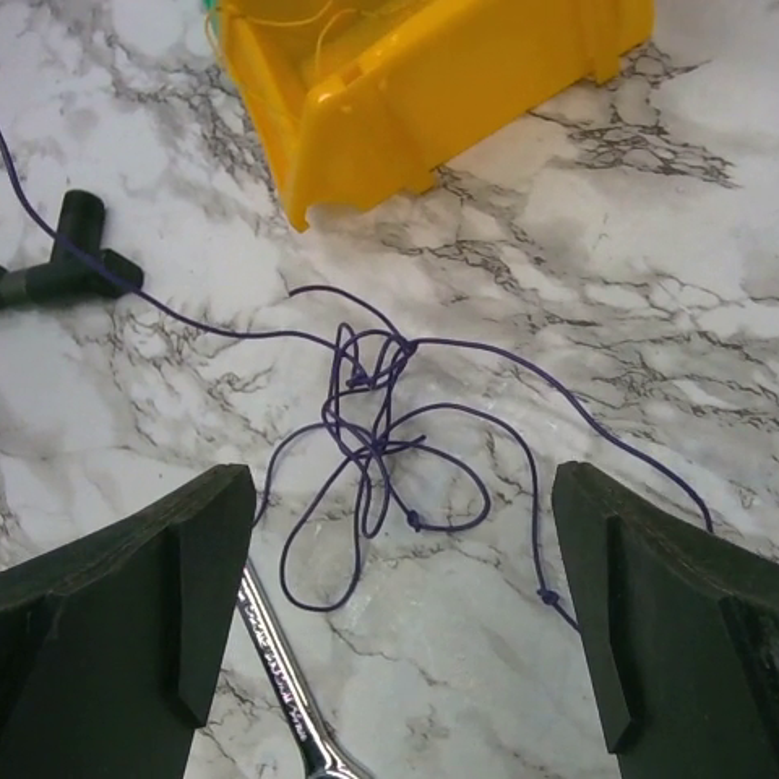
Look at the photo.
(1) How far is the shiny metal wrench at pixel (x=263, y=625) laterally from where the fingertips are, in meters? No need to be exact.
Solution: left 0.06
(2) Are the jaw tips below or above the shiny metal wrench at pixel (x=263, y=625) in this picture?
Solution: above
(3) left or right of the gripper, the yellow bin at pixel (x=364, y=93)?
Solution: left
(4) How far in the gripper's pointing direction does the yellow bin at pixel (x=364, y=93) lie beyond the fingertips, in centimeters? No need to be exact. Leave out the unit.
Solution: 14
